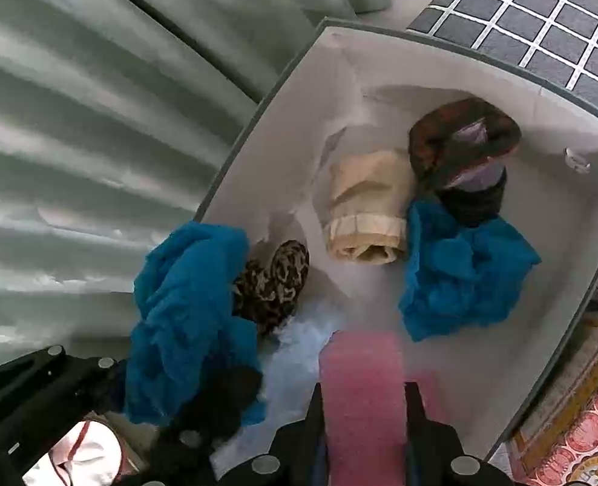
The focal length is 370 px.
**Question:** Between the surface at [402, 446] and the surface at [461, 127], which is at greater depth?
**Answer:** In terms of distance to the camera, between the surface at [402, 446] and the surface at [461, 127] the larger belongs to the surface at [461, 127].

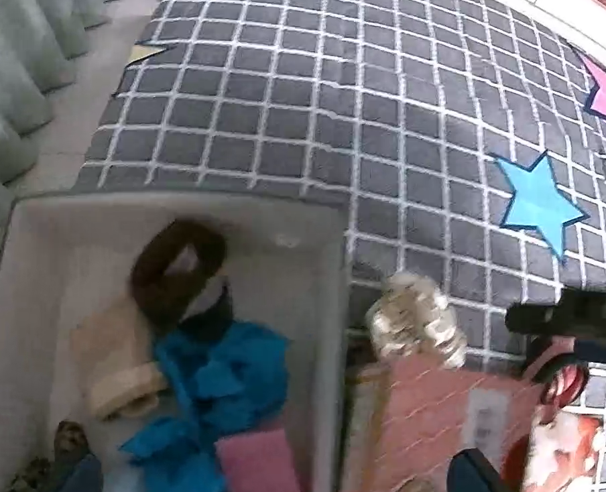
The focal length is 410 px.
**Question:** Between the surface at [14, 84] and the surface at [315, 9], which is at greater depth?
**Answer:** In terms of distance to the camera, between the surface at [14, 84] and the surface at [315, 9] the larger belongs to the surface at [14, 84].

